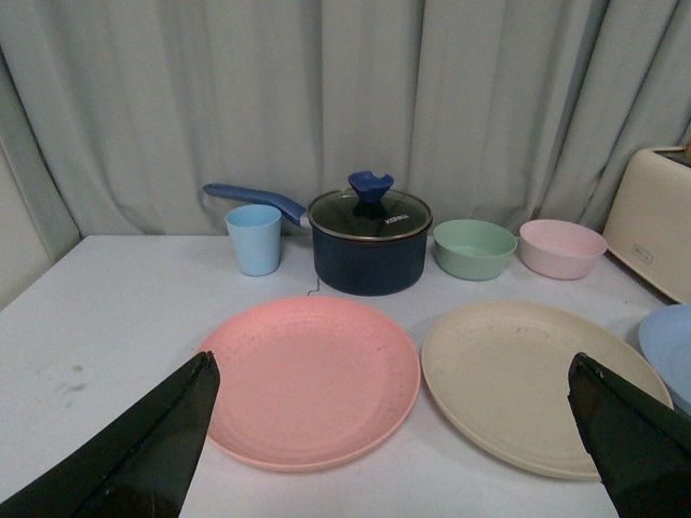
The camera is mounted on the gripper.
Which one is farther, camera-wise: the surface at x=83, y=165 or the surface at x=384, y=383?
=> The surface at x=83, y=165.
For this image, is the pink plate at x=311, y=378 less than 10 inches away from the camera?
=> No.
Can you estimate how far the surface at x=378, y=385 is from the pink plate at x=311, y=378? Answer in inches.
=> Approximately 2.7 inches.
